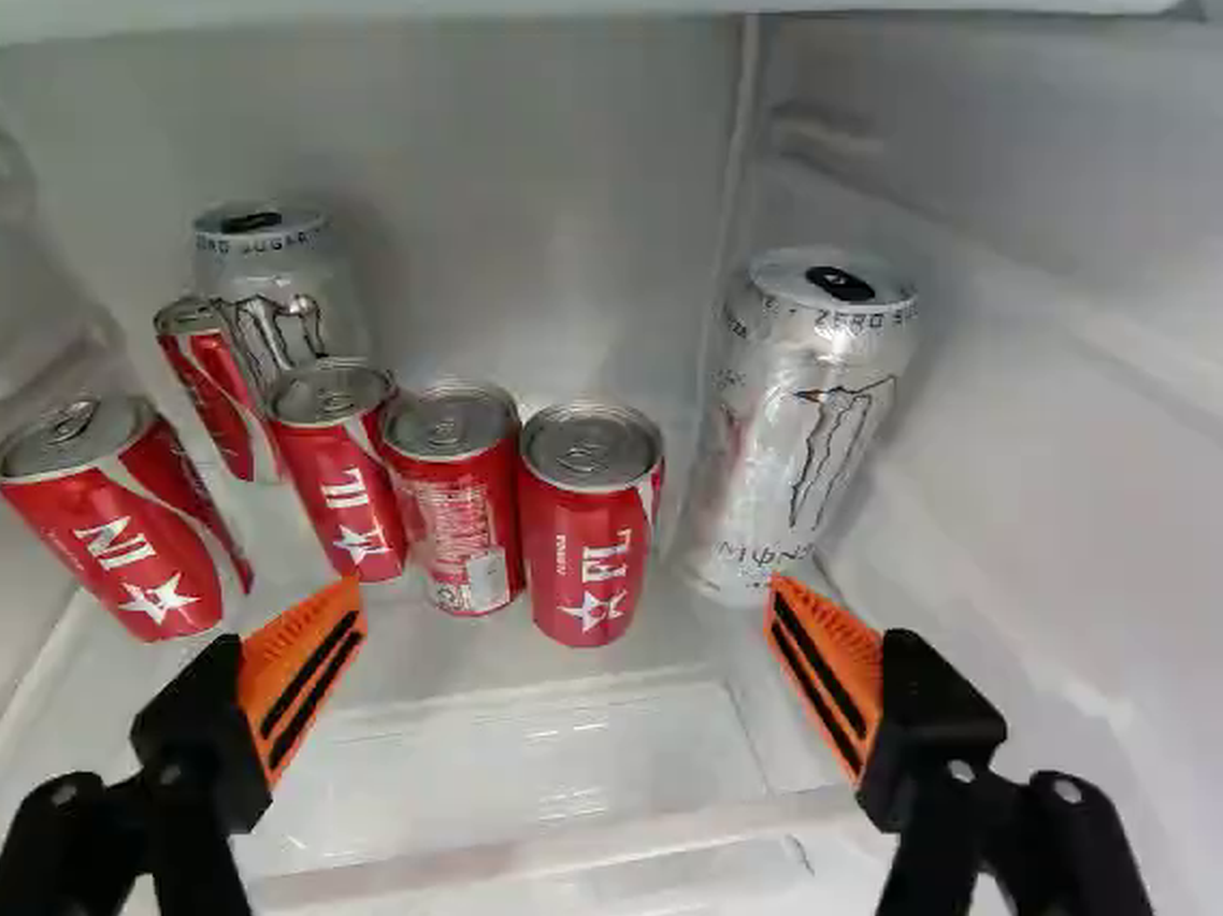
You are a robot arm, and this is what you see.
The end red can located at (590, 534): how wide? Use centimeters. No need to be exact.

Approximately 5 centimeters.

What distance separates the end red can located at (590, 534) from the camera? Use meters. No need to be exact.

Approximately 0.19 meters.

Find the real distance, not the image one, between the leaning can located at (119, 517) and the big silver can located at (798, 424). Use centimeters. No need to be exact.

Approximately 26 centimeters.

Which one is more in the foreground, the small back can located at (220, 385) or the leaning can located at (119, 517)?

The leaning can.

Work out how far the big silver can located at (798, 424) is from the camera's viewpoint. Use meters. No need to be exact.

Approximately 0.18 meters.

